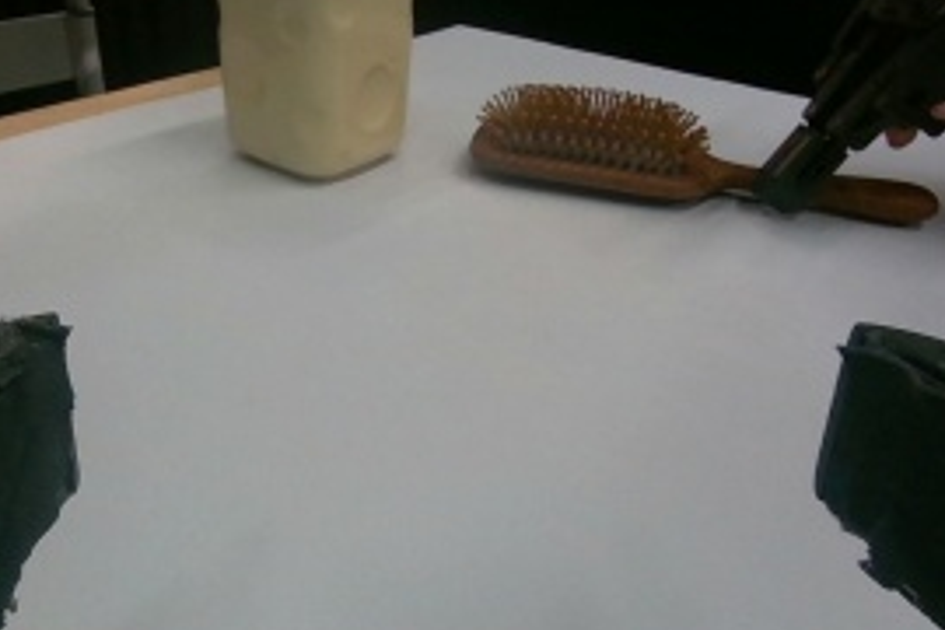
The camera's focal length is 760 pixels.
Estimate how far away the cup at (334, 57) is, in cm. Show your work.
Actual size ~ 9.7 cm
Edge pixels: (222, 57), (407, 57)
Size in pixels = 407 - 222 = 185 px
Depth = focal length * actual size / size in pixels = 760 * 9.7 / 185 = 39.8 cm
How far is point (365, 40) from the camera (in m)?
0.374
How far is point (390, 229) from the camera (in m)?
0.364
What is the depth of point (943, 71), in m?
0.330
